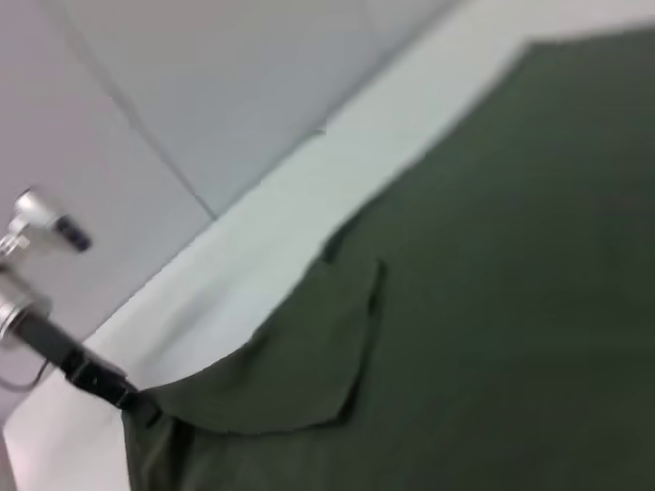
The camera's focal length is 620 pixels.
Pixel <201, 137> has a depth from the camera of 91.8 cm.
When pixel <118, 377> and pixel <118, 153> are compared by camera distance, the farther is pixel <118, 153>.
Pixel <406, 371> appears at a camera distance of 46.4 cm.
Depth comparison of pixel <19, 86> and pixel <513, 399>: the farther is pixel <19, 86>.
